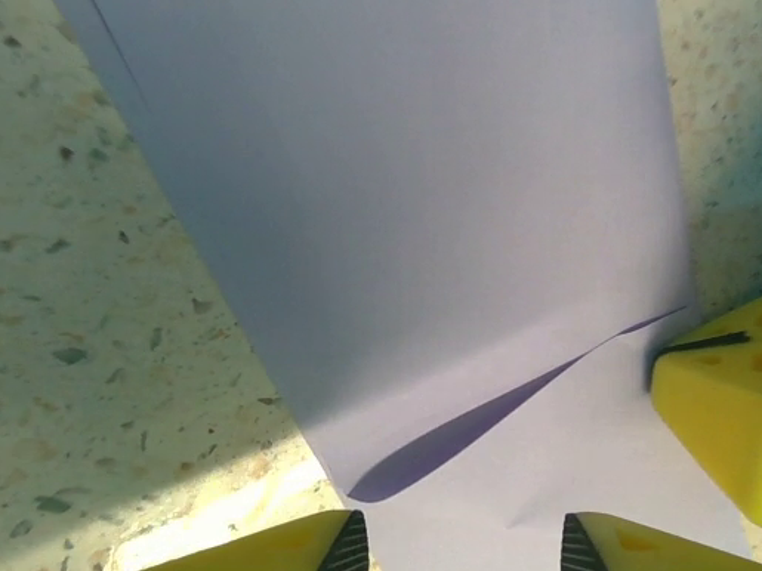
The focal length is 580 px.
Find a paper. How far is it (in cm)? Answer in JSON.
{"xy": [417, 173], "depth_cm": 10.9}
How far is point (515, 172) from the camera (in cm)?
11.8
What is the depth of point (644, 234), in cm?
13.5
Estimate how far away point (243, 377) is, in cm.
10.5
